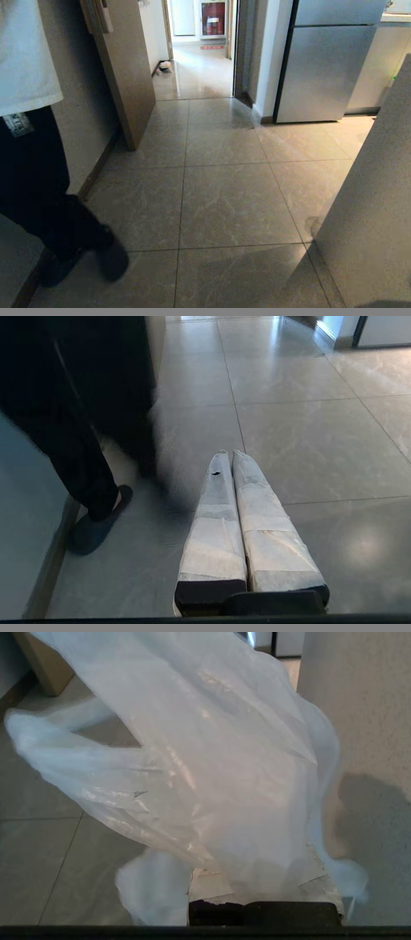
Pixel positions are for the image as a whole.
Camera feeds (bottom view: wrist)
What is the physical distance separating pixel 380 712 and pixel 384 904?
0.207m

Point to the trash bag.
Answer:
[206,773]

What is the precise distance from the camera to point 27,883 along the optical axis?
2.699 ft

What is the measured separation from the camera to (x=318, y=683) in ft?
1.536

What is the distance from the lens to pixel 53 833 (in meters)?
0.938

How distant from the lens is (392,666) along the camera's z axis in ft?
0.828

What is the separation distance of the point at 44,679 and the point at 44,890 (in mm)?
1161

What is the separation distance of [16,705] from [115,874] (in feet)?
4.060

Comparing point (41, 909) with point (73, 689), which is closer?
point (41, 909)

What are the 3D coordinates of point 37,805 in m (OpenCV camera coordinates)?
(-0.598, 0.070, 1.030)

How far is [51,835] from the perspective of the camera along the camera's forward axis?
933 mm

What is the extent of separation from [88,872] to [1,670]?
4.211ft

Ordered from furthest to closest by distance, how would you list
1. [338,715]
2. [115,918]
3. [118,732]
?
1. [118,732]
2. [115,918]
3. [338,715]

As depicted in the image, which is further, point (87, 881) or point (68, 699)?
point (68, 699)

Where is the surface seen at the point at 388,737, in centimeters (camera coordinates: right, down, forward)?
(18.3, -4.9, 26.4)

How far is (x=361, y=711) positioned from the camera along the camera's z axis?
0.319m

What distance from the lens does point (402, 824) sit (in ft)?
0.812

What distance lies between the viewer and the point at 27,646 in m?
1.374
